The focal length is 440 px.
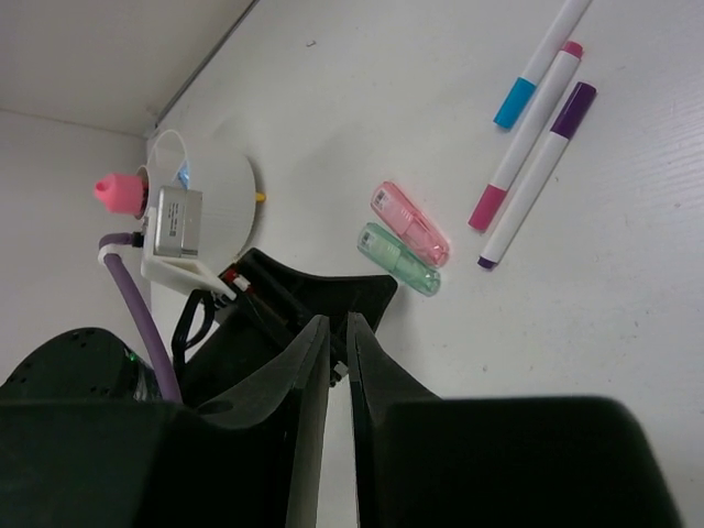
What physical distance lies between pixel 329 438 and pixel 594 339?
259mm

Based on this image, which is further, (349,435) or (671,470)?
(349,435)

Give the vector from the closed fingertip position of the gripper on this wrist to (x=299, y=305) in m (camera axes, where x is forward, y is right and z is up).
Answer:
(0.116, -0.028, -0.004)

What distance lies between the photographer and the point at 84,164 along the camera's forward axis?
0.805 meters

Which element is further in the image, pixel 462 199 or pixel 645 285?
pixel 462 199

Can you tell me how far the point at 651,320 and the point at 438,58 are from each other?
9.16 inches

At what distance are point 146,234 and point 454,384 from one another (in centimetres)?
22.4

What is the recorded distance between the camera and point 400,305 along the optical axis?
34.9 cm

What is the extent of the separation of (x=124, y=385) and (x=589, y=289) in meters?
0.242

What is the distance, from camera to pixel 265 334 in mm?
255

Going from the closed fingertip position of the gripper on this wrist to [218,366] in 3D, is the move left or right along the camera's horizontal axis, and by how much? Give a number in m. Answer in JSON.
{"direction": "left", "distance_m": 0.071}

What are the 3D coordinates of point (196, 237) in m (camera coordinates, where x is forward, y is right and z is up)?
(0.254, -0.092, 0.018)

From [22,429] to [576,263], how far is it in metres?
0.268

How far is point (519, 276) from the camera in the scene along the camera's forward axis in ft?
0.908

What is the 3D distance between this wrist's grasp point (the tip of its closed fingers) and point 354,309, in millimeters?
147

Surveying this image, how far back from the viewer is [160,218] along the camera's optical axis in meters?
0.242

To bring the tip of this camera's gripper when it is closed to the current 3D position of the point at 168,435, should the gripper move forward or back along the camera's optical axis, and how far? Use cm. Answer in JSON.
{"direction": "back", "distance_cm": 10.8}

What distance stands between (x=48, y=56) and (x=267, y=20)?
0.356 meters

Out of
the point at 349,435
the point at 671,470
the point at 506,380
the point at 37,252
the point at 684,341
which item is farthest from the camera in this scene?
the point at 37,252

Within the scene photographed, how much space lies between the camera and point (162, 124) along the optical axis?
0.775 metres

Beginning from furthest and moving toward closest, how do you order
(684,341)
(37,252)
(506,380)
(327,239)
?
(37,252)
(327,239)
(506,380)
(684,341)

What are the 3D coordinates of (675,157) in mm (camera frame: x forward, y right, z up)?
(218, 163, 55)

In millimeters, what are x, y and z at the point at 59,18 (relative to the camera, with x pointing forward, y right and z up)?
(555, -380, 321)

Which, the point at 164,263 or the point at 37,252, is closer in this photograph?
the point at 164,263

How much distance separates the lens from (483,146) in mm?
299

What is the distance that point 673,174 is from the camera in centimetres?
21.8

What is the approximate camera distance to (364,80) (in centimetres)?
38.8
